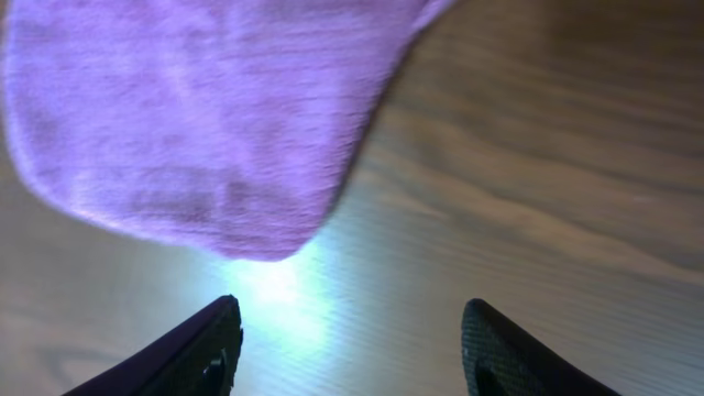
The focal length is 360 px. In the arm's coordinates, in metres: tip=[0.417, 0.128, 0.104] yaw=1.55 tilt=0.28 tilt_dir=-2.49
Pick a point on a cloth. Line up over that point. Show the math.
Cloth: at (189, 103)
Spot straight below the gripper: (385, 216)
Offset right in the picture ~ -0.115 m
Offset up in the picture ~ 0.063 m
Picture right, in the arm's axes = (cos(yaw), sin(yaw)) = (cos(1.55), sin(1.55)) = (0.021, 1.000)
Picture up, in the arm's axes = (-sin(yaw), cos(yaw)) = (-1.000, 0.021)
Move = offset right * picture right + offset up * picture up = -0.115 * (0.021, 1.000) + 0.063 * (-1.000, 0.021) = (-0.065, -0.114) m
Goal = tip + move = (0.417, 0.128) + (-0.065, -0.114) = (0.352, 0.014) m
Length of the move = sqrt((-0.065)**2 + (-0.114)**2) = 0.131 m
Lined up to begin with (within 0.02 m)? 0.131 >= 0.02, so no
